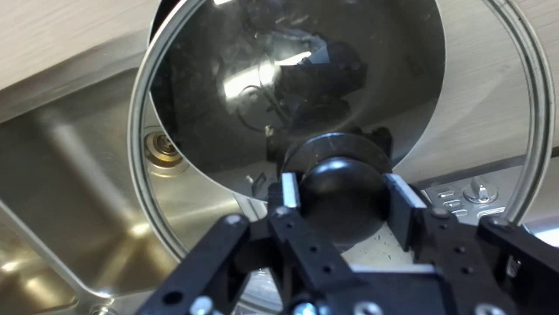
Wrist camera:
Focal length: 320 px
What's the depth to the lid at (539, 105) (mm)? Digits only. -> 188
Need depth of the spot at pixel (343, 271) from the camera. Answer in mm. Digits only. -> 88
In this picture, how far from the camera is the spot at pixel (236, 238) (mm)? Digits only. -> 109
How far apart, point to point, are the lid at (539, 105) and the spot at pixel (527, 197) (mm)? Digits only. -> 61
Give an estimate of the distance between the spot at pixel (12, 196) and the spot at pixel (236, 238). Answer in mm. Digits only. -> 592
